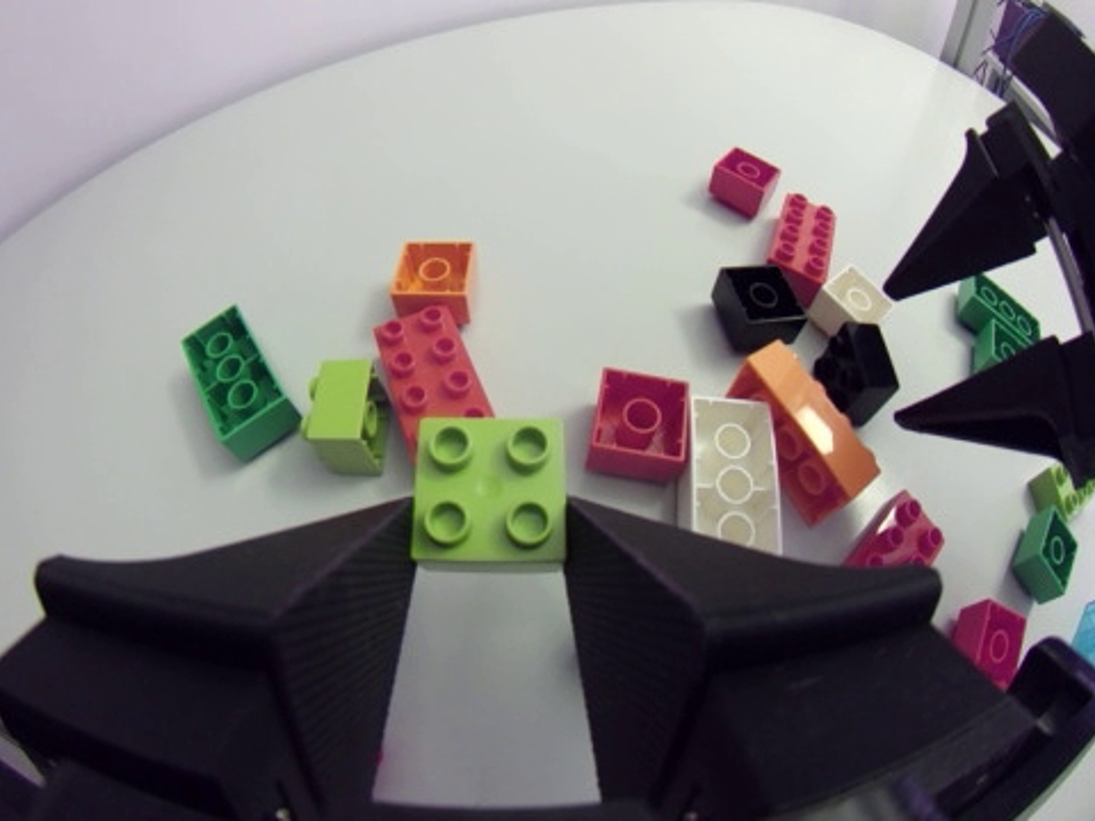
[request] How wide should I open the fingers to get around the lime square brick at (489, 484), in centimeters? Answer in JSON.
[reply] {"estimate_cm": 3.1}
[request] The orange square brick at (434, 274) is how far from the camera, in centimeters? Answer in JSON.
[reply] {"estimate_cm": 22.1}
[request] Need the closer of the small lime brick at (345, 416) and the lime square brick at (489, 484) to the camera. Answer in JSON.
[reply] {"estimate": "lime square brick"}
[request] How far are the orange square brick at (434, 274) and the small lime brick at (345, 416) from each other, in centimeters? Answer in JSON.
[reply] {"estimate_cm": 8.2}
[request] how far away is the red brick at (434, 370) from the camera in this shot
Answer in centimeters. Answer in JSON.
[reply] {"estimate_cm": 18.8}
